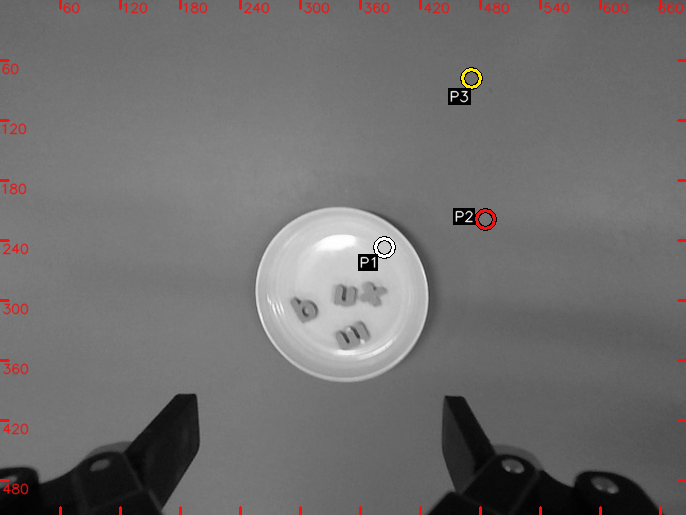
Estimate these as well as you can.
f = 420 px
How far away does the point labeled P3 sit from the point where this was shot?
44.4 centimeters
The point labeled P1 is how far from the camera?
47.2 centimeters
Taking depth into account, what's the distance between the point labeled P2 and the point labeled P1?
11.5 centimeters
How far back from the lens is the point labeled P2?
45.7 centimeters
